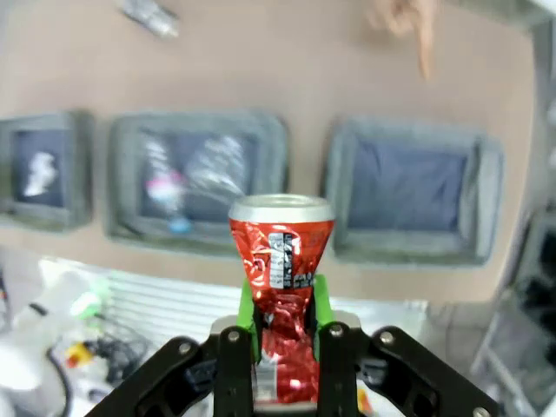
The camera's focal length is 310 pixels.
[request] How far into the scene is the crushed red can located at (280, 261), counting from the camera (centimetres)? Format: JSON
[reply] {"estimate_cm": 12}
[request] So how far away from us is the point at (290, 179) in this picture (centimetres)? Format: JSON
[reply] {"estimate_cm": 51}
[request] Where along the depth axis is the point at (249, 137), counting from the camera (centimetres)? Format: JSON
[reply] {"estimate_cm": 50}
